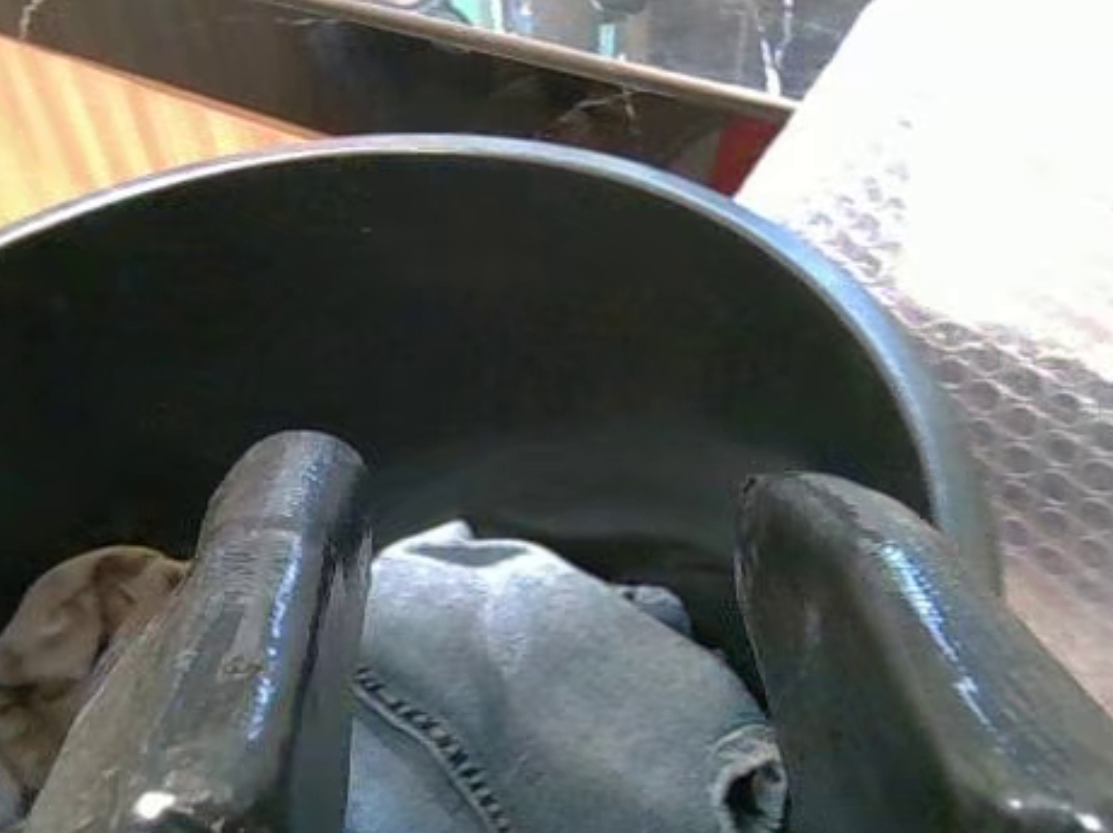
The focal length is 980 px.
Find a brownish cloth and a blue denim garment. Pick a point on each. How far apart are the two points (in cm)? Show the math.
Brownish cloth: at (47, 633), depth ~ 32.2 cm
Blue denim garment: at (529, 766), depth ~ 31.9 cm
Offset across the image ~ 16.5 cm
Depth offset = 32.2 - 31.9 = 0.3 cm
Straight-line distance = sqrt(offset across the image**2 + depth offset**2) = sqrt(16.5**2 + 0.3**2) = 16.5 cm
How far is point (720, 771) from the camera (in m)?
0.273
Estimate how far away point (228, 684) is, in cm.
6.1
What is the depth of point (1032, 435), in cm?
24.6
